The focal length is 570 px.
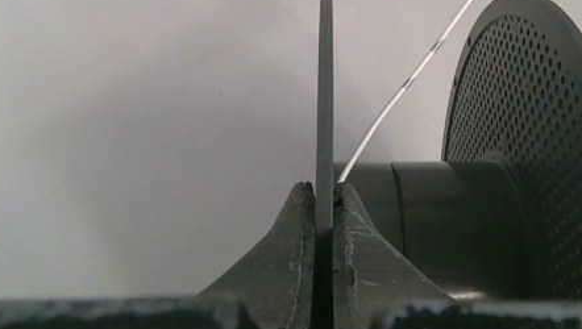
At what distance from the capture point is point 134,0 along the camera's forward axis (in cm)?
39.9

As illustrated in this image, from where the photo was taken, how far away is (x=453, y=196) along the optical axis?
6.75 inches

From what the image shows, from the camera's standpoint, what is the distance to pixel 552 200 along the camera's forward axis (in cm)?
15.1

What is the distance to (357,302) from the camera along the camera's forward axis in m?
0.076

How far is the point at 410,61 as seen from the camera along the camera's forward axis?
1.203 feet

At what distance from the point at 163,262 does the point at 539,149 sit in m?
0.225

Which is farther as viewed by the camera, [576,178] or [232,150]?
[232,150]

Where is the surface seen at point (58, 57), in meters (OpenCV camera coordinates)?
(-0.153, -0.072, 0.382)

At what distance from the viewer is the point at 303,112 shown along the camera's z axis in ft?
1.168

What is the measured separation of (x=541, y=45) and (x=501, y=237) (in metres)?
0.058

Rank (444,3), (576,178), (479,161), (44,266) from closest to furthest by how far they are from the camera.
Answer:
(576,178), (479,161), (44,266), (444,3)

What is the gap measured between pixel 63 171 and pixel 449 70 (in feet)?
0.817

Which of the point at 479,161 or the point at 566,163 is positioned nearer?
the point at 566,163

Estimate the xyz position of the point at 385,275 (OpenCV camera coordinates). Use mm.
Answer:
(15, 17, 87)

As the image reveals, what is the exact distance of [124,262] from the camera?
325 mm

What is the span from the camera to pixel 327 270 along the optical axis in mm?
93

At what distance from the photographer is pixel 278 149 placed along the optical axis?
0.347 metres

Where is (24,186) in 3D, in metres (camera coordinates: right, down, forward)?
(-0.157, 0.012, 0.347)

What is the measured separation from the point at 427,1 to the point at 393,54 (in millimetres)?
52

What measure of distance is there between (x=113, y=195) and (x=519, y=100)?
246 mm

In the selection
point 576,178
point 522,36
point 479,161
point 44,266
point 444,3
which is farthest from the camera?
point 444,3

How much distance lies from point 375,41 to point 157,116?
5.93 inches
